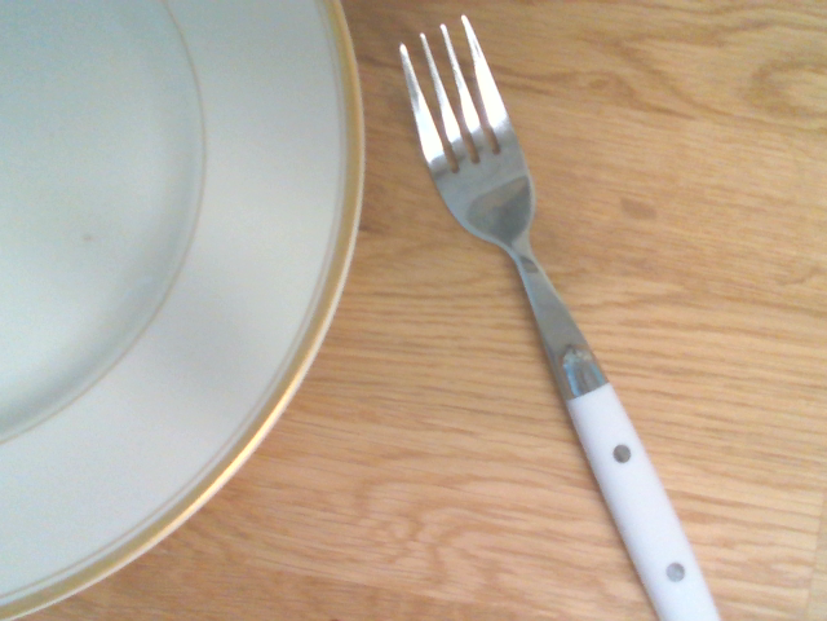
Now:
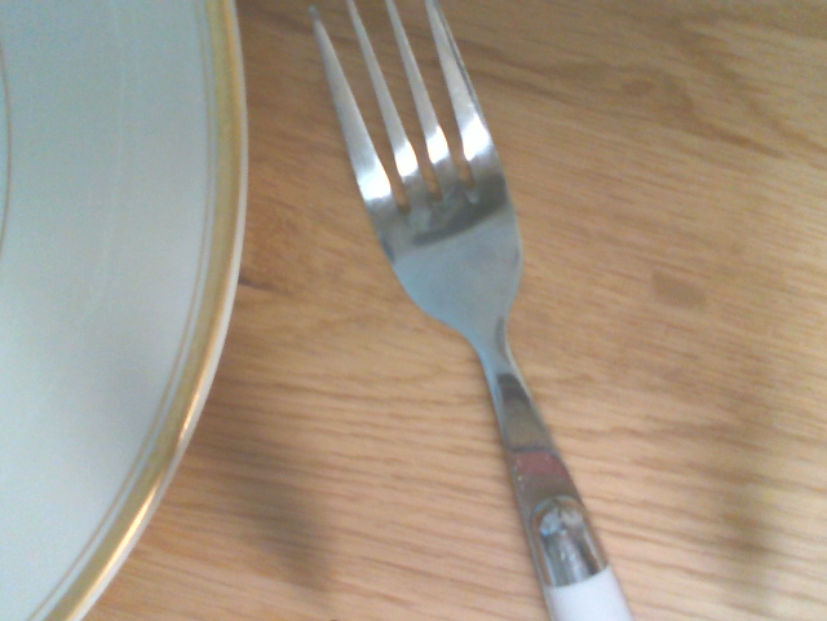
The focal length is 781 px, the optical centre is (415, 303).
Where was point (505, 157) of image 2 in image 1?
[518, 132]
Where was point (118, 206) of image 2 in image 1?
[278, 169]
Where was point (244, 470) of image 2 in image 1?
[358, 350]
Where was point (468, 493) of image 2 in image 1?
[511, 355]
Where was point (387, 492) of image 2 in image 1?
[455, 358]
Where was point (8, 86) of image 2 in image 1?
[202, 105]
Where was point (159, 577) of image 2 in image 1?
[304, 429]
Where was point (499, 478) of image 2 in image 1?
[531, 342]
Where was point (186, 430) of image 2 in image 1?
[330, 304]
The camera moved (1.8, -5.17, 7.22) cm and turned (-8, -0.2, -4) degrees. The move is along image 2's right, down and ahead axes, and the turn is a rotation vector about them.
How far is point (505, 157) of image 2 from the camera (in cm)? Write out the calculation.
Match in image 1: (518, 132)
Lens distortion: small
Corrected for the turn = (518, 132) rotated by (8, 0.2, 4) degrees = (541, 21)
Parallax in y = 21 - 157 = -136 px
Pixels from centre = 21 - 303 = -282 px
Depth = (focal length * move down - pixels from centre * move ahead) / parallax = (781 * (-5.17) - (-282) * 7.22) / (-136) = (-4037.77 - (-2036.04)) / (-136) = -2001.73 / (-136) = 14.7 cm
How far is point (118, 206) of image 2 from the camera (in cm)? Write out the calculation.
Match in image 1: (278, 169)
Lens distortion: small
Corrected for the turn = (278, 169) rotated by (8, 0.2, 4) degrees = (290, 44)
Parallax in x = 290 - 118 = 172 px
Pixels from centre = 290 - 415 = -125 px
Depth = (focal length * move right - pixels from centre * move ahead) / parallax = (781 * 1.8 - (-125) * 7.22) / 172 = (1405.8 - (-902.5)) / 172 = 2308.3 / 172 = 13.4 cm
